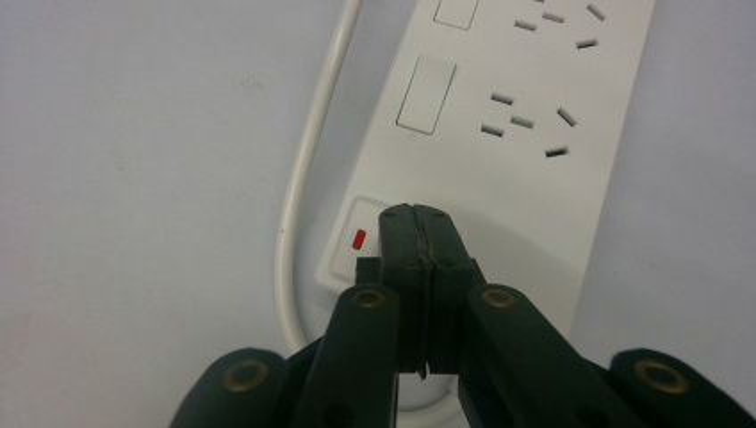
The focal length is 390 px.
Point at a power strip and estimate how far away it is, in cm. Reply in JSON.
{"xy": [493, 138], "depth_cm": 13.3}
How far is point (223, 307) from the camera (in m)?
0.150
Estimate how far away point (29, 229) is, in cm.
16.2
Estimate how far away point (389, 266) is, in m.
0.078
